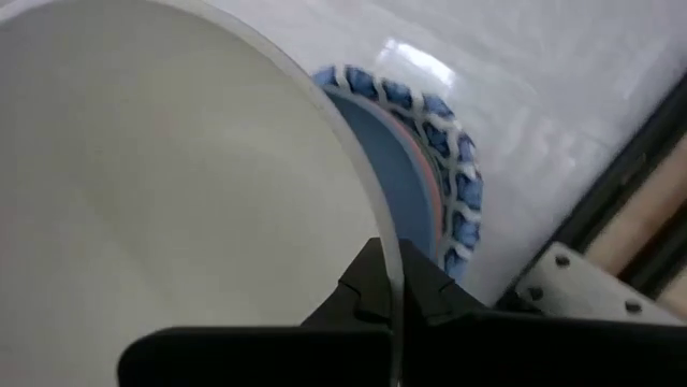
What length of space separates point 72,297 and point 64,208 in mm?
37

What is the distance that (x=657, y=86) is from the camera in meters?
0.235

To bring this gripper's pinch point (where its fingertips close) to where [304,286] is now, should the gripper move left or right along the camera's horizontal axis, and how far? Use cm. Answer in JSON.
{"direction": "left", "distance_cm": 2.5}

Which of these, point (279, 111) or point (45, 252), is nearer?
point (279, 111)

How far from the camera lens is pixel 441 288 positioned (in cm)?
7.1

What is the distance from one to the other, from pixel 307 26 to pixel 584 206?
260mm

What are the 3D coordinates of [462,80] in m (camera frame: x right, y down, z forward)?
(0.091, -0.088, 0.268)

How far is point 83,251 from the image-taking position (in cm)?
14.3

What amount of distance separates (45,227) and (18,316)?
0.121ft

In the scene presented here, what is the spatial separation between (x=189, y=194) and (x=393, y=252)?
8.8 centimetres

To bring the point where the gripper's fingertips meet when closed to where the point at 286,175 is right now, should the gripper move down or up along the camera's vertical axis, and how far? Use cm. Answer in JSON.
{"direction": "up", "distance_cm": 2.5}

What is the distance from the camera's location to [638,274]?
24.4 centimetres

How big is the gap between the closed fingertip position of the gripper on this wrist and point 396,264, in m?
0.025

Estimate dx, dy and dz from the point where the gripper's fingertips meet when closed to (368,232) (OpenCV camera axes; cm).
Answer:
(-0.3, -0.7, 0.1)

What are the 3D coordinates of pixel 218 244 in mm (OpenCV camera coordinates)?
(-50, 20, 139)

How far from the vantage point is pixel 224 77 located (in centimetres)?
11.2

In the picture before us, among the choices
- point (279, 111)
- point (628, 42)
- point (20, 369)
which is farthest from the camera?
point (628, 42)

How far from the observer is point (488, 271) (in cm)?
27.9

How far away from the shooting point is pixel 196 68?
0.112 metres

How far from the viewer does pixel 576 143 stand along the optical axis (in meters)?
0.250

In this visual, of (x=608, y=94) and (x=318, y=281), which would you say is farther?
(x=608, y=94)

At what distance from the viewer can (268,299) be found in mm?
136

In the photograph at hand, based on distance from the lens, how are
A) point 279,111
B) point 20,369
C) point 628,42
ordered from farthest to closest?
point 628,42
point 20,369
point 279,111

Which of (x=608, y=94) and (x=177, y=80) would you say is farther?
(x=608, y=94)

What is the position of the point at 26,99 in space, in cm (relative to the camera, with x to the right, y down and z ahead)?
(-11.2, -3.4, 12.2)

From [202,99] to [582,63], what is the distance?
0.257 m

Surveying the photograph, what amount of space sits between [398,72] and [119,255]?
0.750 feet
